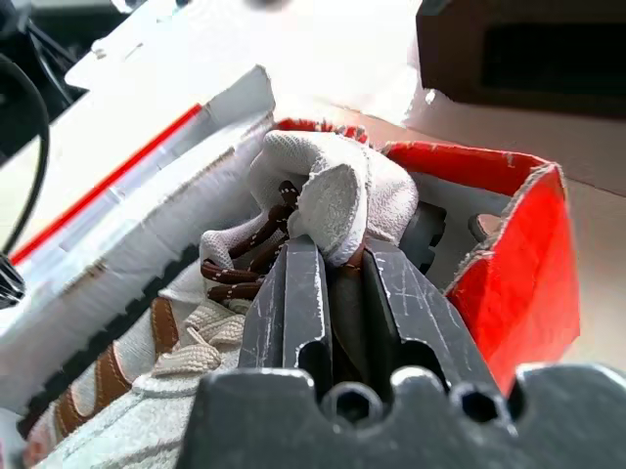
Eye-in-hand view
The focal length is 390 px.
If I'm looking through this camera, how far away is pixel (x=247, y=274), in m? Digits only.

0.124

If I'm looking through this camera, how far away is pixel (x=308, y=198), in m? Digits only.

0.089

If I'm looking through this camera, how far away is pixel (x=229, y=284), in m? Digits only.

0.123

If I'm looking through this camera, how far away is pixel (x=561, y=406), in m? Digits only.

0.044

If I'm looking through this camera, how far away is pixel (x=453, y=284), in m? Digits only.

0.096

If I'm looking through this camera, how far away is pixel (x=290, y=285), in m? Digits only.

0.070

